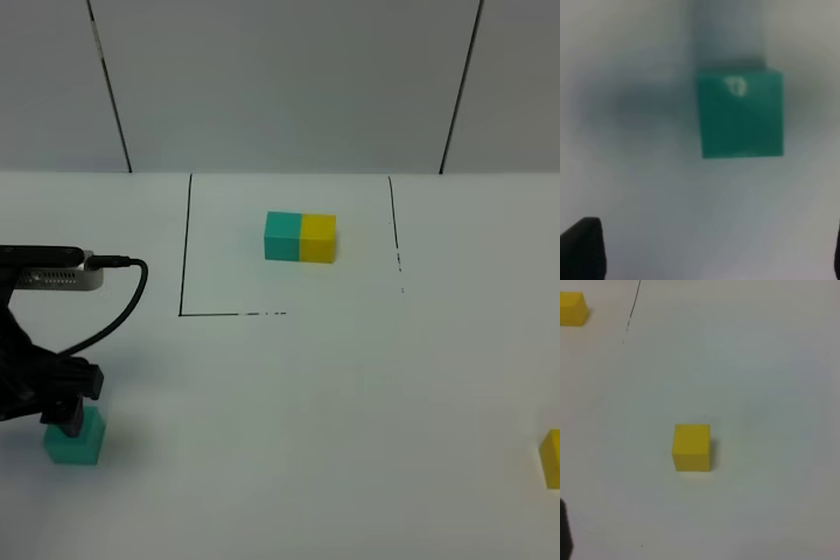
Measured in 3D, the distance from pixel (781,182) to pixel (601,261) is 15.3 centimeters.
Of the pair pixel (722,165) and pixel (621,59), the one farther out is pixel (722,165).
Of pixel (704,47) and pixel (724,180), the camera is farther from pixel (724,180).
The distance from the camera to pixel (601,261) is 11.0 centimeters.
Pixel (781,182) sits 22.6 centimeters from the camera.
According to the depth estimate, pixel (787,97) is 20.0 centimeters from the camera.
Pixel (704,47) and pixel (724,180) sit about 10.1 centimeters from each other.
